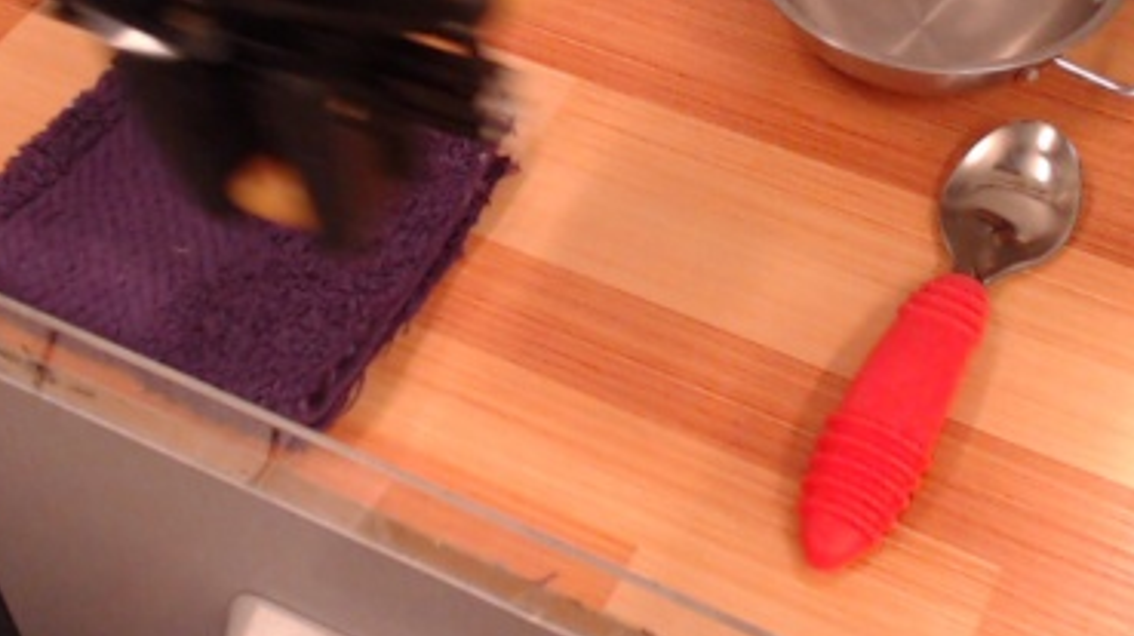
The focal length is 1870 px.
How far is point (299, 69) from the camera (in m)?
0.318
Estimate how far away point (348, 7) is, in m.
0.305
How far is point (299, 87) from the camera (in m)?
0.318
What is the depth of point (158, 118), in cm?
34.7
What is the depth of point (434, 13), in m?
0.301
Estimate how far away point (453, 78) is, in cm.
31.6
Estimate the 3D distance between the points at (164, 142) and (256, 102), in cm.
2.1
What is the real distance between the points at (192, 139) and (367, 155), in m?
0.040
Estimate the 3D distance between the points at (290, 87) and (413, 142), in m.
0.043
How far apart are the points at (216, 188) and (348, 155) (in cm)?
4.6
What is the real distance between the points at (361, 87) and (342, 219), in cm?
3.3
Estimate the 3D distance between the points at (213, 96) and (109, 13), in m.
0.027
